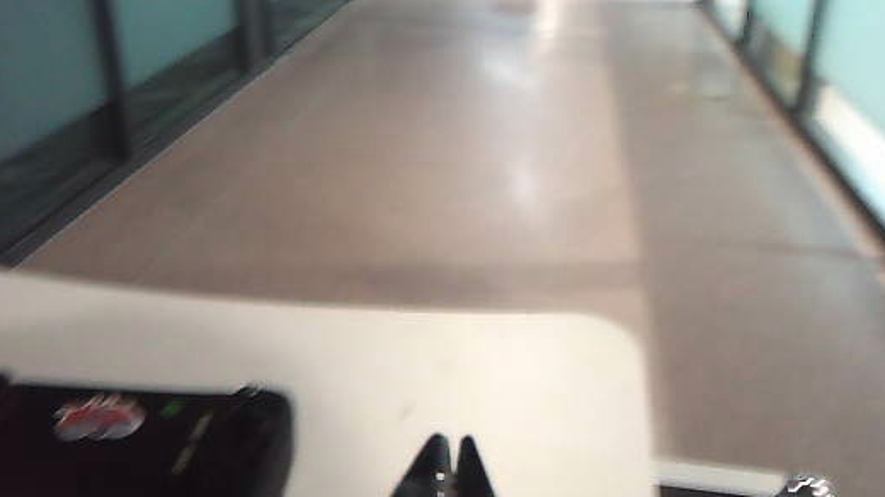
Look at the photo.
* **the remote control near (130, 450) position wrt fingertips:** 21.0 centimeters to the left; 28.3 centimeters down; 20.9 centimeters forward.
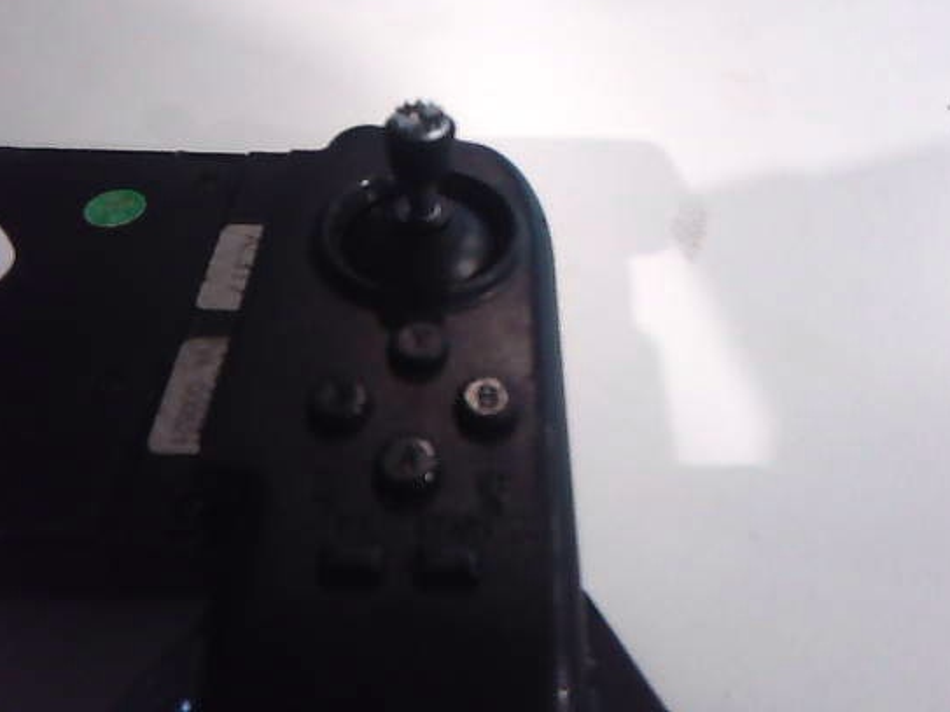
* **the twin stick near (419, 144) position wrt fingertips:** 0.1 centimeters to the right; 4.8 centimeters up; 2.6 centimeters forward.
